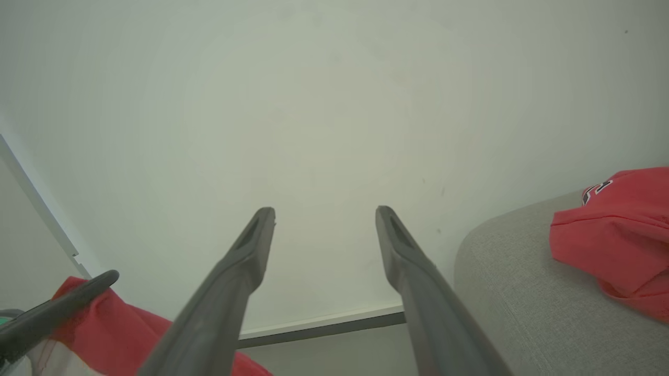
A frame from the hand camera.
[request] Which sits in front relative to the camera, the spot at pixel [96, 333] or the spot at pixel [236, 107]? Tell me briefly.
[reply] The spot at pixel [96, 333] is closer to the camera.
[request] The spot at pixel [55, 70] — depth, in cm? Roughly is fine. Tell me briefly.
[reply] The spot at pixel [55, 70] sits about 59 centimetres away.
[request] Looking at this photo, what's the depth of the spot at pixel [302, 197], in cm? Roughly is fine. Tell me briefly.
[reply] Estimated at 61 centimetres.
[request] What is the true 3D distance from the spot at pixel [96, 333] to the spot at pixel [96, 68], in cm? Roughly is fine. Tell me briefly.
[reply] roughly 70 centimetres
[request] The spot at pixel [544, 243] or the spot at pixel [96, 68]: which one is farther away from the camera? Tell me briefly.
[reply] Farther: the spot at pixel [96, 68]
